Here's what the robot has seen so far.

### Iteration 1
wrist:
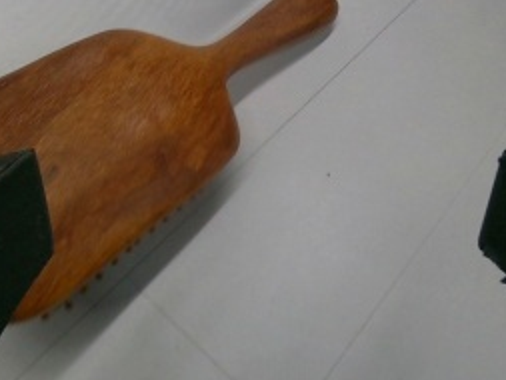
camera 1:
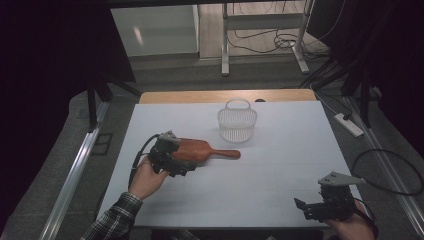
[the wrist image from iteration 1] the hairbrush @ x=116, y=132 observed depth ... 157 mm
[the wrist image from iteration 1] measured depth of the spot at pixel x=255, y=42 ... 217 mm

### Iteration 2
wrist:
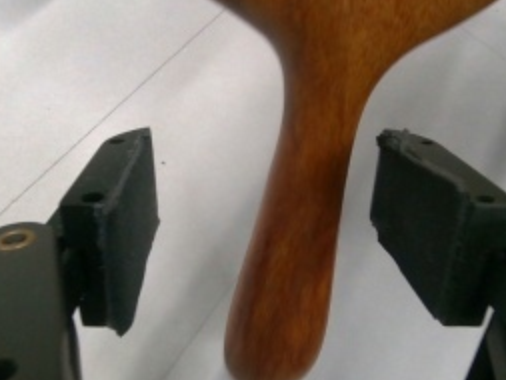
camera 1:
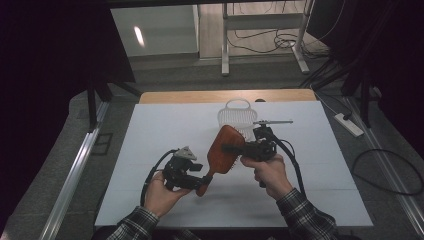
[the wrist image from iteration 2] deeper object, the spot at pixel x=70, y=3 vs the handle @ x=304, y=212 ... The spot at pixel x=70, y=3
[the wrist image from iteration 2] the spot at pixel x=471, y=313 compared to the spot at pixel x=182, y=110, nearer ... The spot at pixel x=471, y=313

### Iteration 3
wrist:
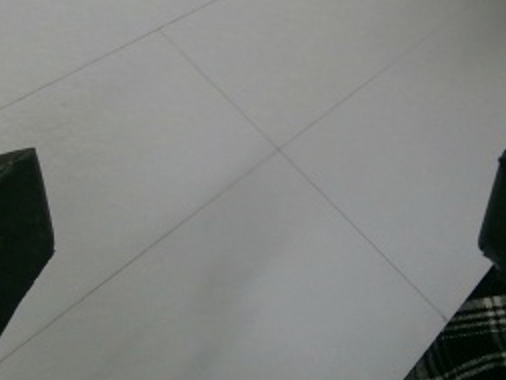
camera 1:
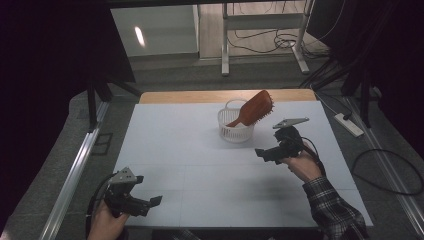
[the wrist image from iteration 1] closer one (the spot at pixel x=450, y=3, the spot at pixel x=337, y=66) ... The spot at pixel x=337, y=66
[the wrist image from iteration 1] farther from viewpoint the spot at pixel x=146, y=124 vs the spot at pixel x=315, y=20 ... The spot at pixel x=315, y=20
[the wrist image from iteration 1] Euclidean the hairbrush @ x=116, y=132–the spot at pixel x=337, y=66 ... 142 mm
